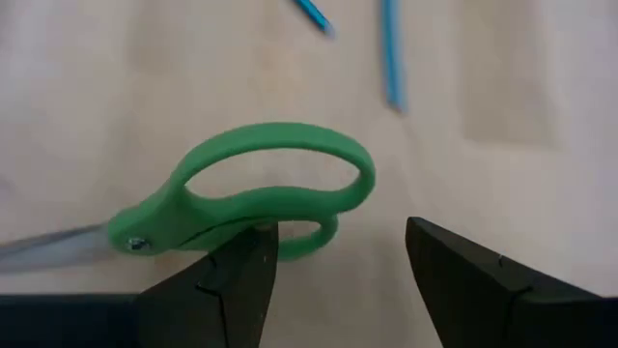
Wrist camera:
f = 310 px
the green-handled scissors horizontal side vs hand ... left
